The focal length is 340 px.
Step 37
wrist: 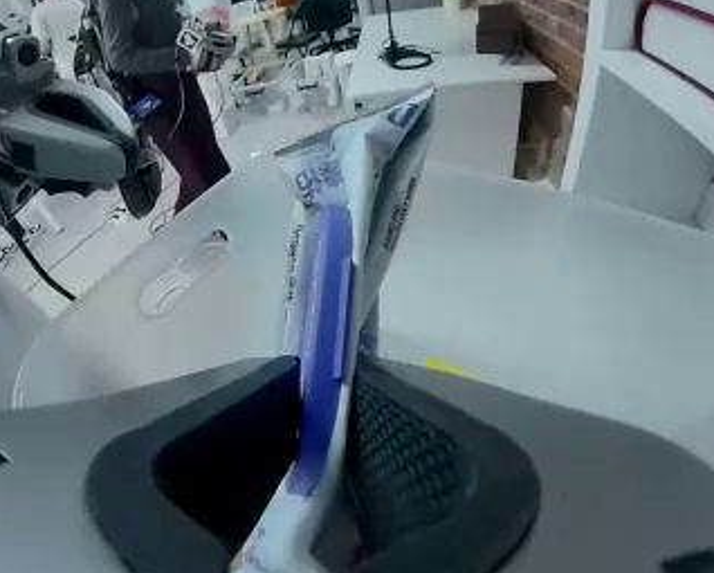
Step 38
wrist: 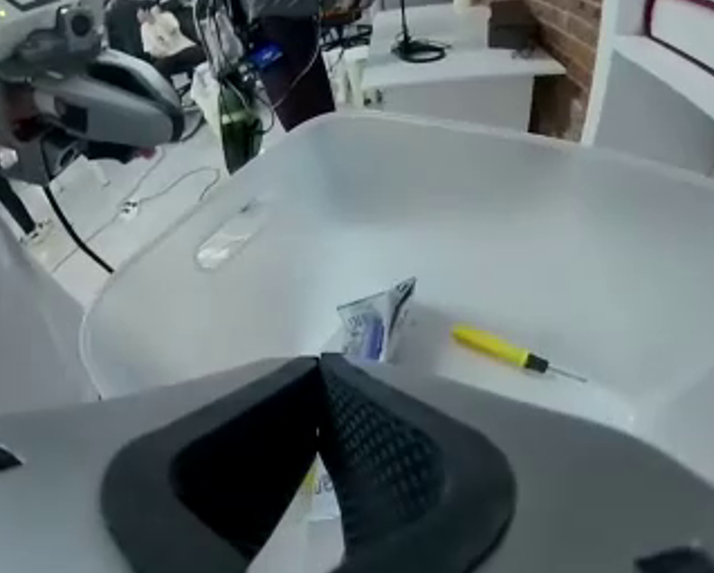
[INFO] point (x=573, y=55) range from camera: 0.74 meters.
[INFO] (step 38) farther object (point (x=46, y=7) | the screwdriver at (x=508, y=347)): The screwdriver at (x=508, y=347).
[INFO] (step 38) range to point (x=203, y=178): 2.04 meters.
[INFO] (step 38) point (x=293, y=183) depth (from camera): 0.26 meters.
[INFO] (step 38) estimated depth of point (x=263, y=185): 0.24 meters.
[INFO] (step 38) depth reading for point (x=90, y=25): 0.15 meters.
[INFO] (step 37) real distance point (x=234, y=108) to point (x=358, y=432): 3.06 meters.
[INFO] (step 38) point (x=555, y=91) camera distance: 0.91 meters.
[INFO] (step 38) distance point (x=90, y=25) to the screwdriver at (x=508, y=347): 0.46 meters.
